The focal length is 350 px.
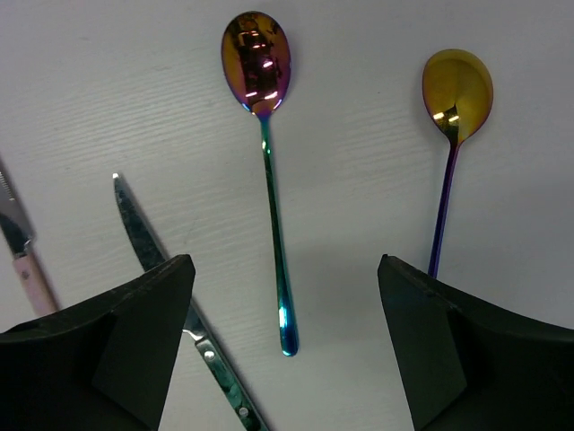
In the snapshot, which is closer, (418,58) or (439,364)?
(439,364)

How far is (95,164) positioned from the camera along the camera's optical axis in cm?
22.5

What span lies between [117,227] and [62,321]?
163mm

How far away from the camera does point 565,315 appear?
0.714 feet

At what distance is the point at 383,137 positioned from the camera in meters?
0.210

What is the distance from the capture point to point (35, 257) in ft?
0.775

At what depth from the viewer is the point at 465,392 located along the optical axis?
0.252ft

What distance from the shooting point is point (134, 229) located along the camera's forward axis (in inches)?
9.00

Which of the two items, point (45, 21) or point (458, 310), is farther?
point (45, 21)

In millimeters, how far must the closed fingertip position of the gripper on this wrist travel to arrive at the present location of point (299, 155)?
87

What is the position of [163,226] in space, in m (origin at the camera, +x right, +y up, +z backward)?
(-0.078, -0.008, -0.228)

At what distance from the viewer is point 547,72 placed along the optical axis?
199 mm

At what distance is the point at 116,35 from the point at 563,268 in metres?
0.308

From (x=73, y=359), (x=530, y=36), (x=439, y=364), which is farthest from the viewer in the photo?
(x=530, y=36)

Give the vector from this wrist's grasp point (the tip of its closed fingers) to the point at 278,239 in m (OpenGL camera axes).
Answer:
(-0.003, 0.005, -0.073)

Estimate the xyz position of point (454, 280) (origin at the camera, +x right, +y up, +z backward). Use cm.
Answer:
(10.6, -4.1, -21.9)

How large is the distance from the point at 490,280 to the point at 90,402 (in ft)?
0.728

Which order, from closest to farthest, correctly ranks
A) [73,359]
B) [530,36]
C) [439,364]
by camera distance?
[73,359], [439,364], [530,36]

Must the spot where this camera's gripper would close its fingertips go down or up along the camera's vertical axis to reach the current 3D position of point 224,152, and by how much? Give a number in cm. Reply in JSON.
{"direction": "up", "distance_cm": 5.9}

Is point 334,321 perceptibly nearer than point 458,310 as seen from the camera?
No

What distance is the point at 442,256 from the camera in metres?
0.218

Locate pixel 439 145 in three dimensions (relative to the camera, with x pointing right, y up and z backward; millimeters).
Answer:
(92, 41, -209)

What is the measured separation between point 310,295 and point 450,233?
0.095m

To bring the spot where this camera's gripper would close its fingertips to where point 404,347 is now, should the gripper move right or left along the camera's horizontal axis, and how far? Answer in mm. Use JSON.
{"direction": "right", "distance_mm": 40}

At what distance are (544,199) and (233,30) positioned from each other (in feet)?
0.670

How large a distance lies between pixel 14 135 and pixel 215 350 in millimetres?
192

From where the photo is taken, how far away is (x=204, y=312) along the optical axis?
0.767 ft
